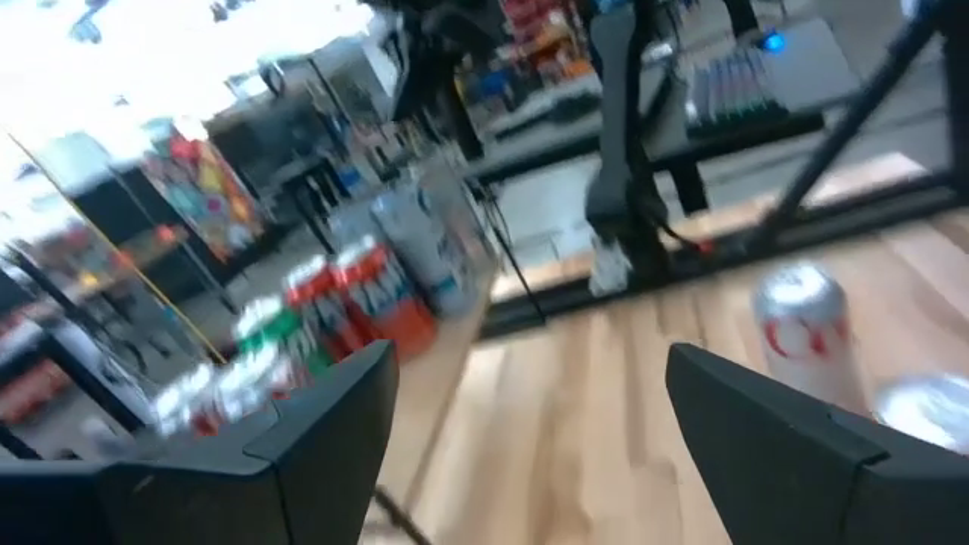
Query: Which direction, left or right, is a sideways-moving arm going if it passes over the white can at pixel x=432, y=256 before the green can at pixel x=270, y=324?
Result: left
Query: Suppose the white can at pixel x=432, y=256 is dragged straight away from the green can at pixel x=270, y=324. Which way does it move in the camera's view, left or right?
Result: right
